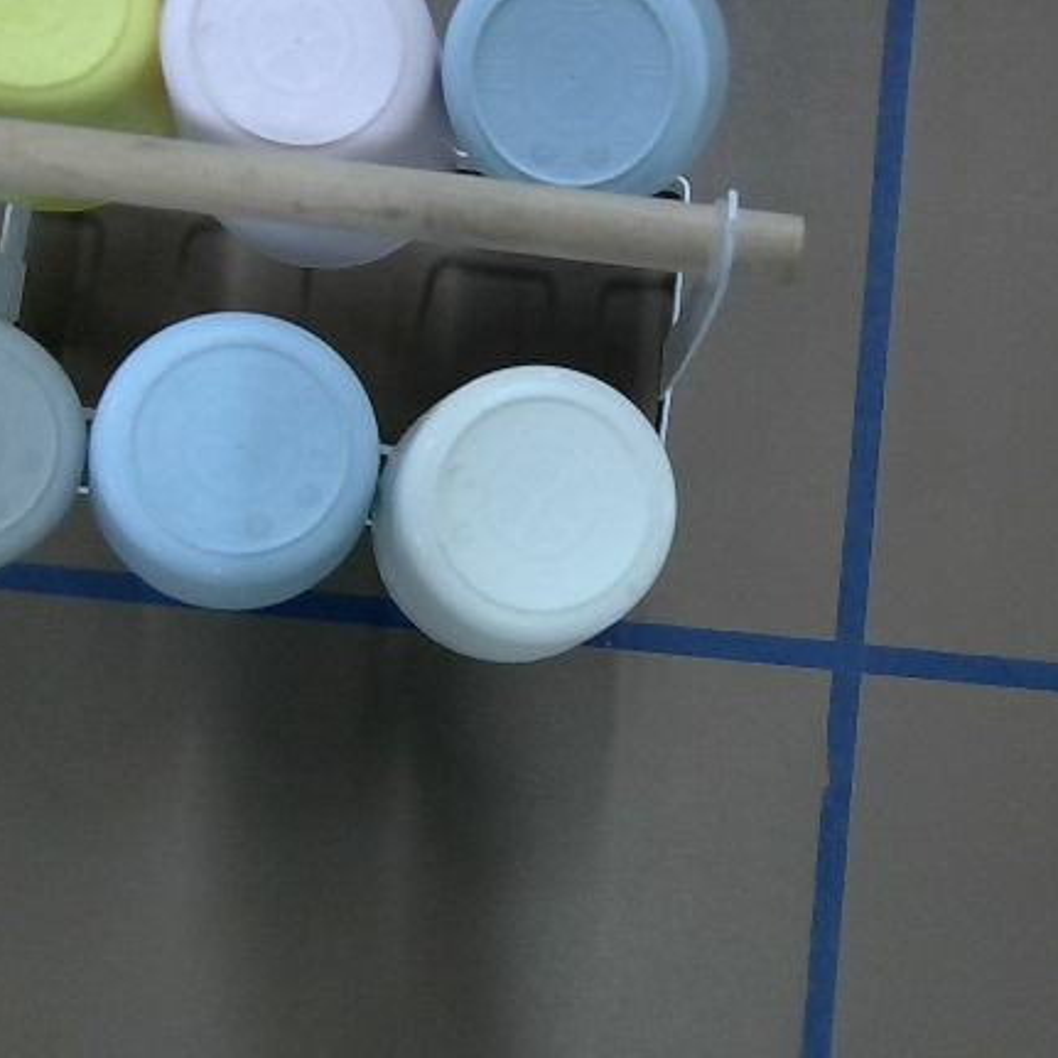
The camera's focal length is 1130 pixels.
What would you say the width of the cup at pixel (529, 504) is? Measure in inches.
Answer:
2.6
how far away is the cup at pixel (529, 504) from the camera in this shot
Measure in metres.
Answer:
0.231
